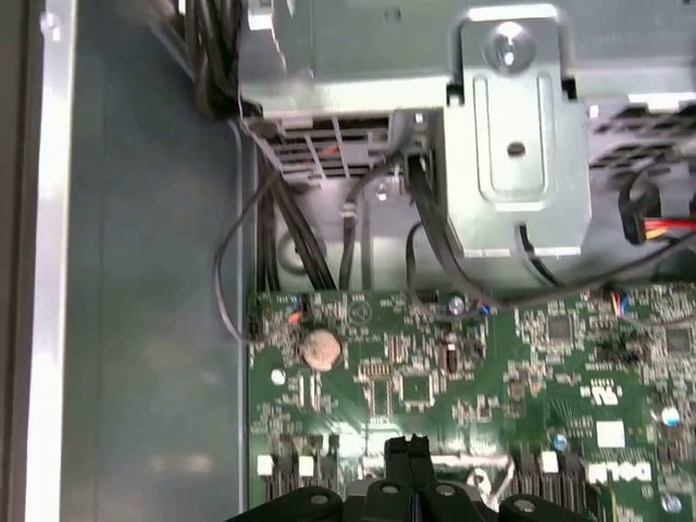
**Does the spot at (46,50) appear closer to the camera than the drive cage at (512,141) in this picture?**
Yes.

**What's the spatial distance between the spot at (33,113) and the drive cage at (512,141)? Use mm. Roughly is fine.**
About 135 mm.

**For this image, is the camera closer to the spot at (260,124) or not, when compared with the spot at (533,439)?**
Yes.

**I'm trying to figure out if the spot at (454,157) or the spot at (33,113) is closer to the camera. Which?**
The spot at (33,113).

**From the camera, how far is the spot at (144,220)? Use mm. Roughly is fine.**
About 133 mm.

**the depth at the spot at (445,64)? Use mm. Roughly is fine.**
About 150 mm.

